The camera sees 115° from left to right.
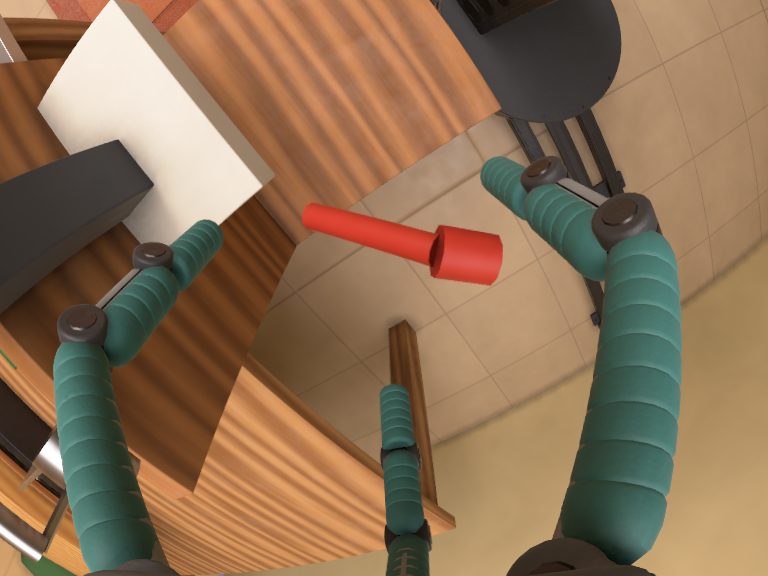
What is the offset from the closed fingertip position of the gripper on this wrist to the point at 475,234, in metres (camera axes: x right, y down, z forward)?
(0.050, -0.020, 0.004)

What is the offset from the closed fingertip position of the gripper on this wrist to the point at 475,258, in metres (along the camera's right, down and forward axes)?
(0.049, -0.009, -0.001)

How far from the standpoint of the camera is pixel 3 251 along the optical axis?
137 millimetres

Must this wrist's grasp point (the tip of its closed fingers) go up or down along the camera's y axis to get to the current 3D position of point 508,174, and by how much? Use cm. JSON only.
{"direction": "up", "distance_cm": 3.4}

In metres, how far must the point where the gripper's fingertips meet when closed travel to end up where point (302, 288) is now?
1.089

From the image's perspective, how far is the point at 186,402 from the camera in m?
0.282

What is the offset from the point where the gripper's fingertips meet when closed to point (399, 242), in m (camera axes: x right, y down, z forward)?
(0.016, -0.017, 0.011)

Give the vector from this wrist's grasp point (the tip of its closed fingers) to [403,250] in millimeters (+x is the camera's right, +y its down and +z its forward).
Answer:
(17, -13, 12)

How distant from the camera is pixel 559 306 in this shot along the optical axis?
4.175ft

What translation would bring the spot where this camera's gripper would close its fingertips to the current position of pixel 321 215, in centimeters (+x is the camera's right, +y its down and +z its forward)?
(-2.6, -3.5, 3.6)

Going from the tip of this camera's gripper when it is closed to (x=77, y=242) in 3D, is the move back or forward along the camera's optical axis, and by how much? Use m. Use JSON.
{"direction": "forward", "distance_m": 0.050}

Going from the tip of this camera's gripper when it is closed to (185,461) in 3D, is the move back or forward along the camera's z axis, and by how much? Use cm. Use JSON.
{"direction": "forward", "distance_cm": 8.1}

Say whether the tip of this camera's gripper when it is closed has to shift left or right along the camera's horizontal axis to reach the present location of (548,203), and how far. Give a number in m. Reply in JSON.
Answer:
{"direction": "right", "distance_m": 0.052}

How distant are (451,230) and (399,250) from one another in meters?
0.027

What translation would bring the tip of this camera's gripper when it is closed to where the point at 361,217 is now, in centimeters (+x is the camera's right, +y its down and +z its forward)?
(-0.3, -3.2, 2.6)

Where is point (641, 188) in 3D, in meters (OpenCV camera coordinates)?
(0.866, -0.335, 1.050)

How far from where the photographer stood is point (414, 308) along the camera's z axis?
49.88 inches

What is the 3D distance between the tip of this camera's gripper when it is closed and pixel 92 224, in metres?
0.214

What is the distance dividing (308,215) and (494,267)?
105 millimetres
